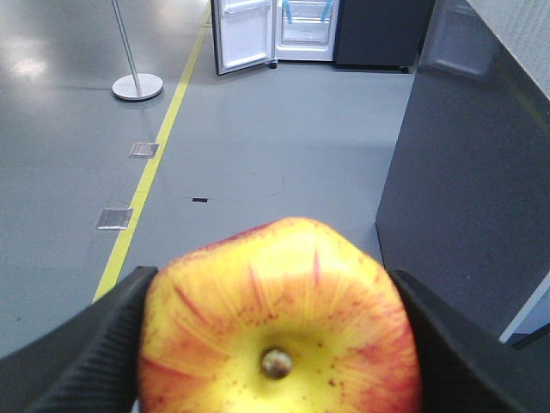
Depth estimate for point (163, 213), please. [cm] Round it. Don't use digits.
one hundred seventy centimetres
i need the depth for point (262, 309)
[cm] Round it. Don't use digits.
nine centimetres
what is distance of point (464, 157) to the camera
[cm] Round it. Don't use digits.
ninety-one centimetres
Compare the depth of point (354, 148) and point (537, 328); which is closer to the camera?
point (537, 328)
